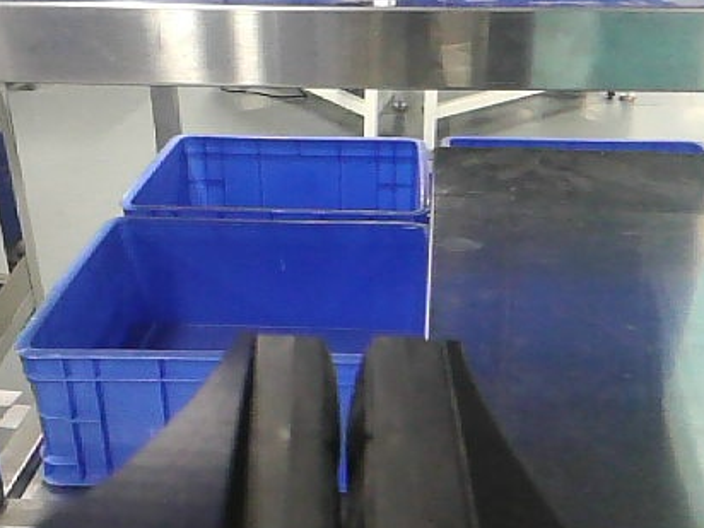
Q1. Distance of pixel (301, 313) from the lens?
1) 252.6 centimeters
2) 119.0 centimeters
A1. 2) 119.0 centimeters

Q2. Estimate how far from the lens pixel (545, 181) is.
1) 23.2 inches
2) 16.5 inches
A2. 1) 23.2 inches

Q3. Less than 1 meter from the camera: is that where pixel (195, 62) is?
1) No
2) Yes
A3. 2) Yes

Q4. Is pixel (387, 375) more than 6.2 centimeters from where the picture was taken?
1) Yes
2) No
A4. 1) Yes

